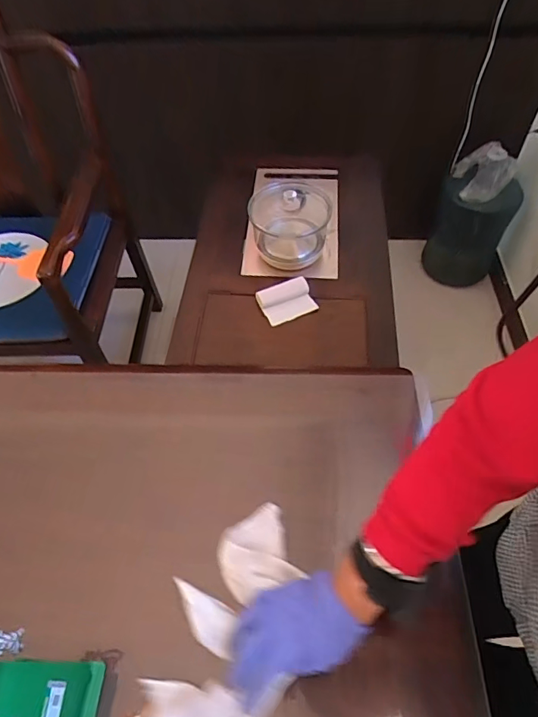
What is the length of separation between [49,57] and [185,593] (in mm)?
1108

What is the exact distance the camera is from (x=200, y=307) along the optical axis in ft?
2.954

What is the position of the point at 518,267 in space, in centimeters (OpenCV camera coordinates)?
(82.2, -29.9, 155.2)

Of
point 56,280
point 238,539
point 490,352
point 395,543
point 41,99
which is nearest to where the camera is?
point 395,543

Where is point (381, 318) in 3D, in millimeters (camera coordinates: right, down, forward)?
(216, -76, 905)

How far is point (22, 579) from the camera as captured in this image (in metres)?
0.547

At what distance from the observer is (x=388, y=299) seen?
92.8cm

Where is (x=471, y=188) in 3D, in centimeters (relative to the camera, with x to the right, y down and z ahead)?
(65.3, -54.9, 152.2)

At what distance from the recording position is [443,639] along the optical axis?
0.925 meters

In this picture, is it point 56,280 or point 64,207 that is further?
point 64,207

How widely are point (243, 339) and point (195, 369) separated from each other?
14.3 cm

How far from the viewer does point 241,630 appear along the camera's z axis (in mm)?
502

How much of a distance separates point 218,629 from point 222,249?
947 mm

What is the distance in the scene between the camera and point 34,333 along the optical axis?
3.523 ft

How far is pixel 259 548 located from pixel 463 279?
5.079 feet

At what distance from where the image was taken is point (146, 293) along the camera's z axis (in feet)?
5.418

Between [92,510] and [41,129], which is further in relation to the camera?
[41,129]

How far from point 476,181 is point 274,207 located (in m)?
0.910

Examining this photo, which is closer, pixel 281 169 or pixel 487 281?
pixel 281 169

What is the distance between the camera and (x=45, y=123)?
3.743 feet

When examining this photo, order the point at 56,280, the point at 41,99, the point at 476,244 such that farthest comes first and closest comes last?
the point at 476,244
the point at 41,99
the point at 56,280

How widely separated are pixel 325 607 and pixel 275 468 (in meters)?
0.212

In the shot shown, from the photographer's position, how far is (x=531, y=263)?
5.024 feet
